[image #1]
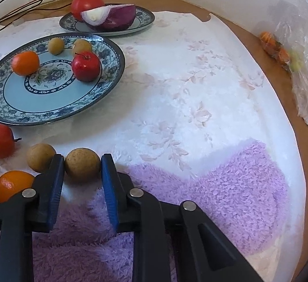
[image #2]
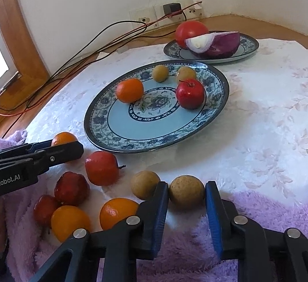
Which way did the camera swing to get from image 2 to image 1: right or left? right
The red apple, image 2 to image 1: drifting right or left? left
